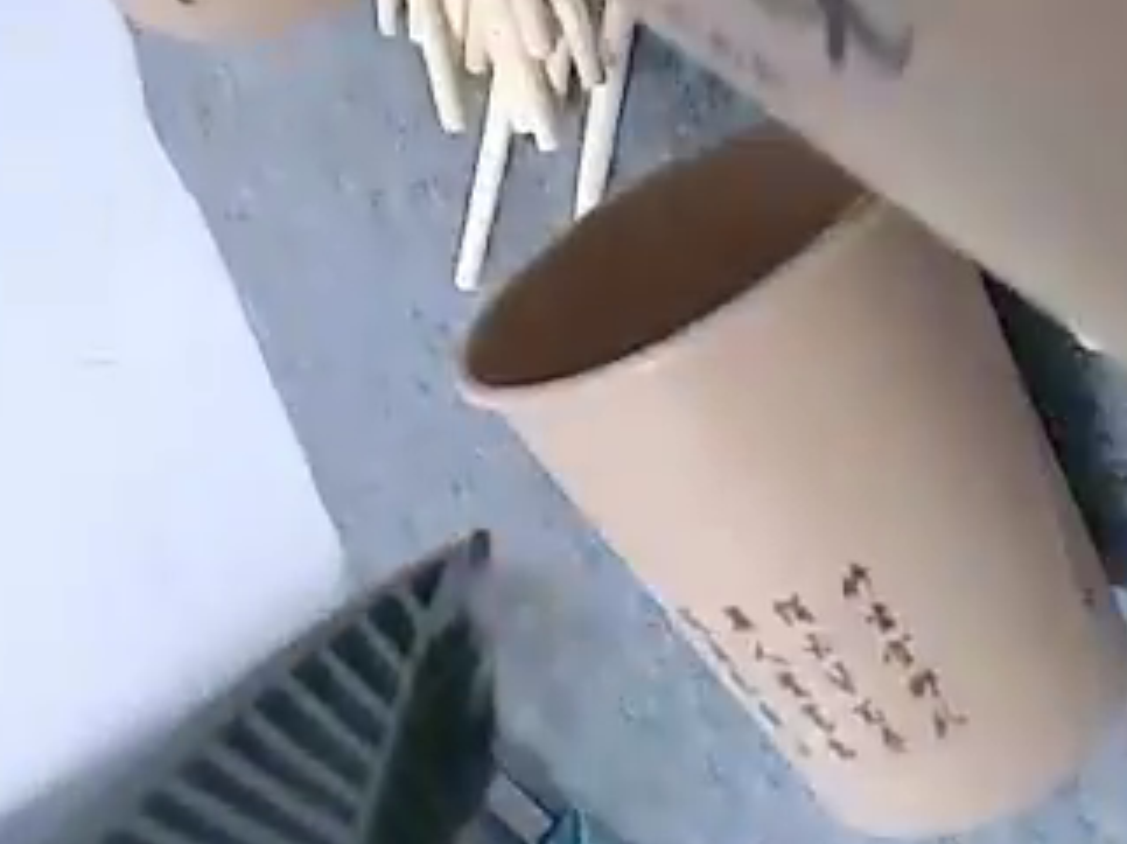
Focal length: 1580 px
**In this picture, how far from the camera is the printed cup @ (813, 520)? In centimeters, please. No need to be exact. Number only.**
20

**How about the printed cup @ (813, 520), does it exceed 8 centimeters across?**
Nope

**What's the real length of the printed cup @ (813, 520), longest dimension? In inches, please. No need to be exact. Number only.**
4

